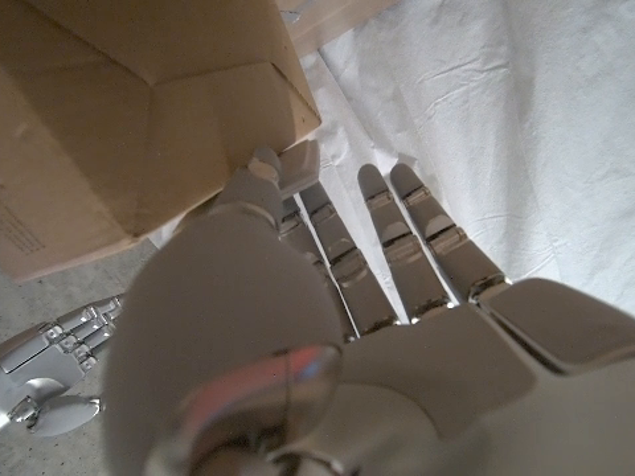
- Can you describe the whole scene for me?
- A metallic grey robot hand with jointed fingers fills the foreground, reaching toward a brown cardboard item at the upper left. Creased white material covers the right side, and part of another silver robot hand shows at the lower left above a speckled grey surface.
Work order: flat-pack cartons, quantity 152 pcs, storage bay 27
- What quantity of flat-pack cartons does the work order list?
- The work order lists 152 pcs of flat-pack cartons.
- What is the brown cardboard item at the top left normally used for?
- Packing, storing or shipping things
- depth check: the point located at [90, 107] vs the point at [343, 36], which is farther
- the point at [343, 36]
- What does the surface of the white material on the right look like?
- Wrinkled, with soft creases
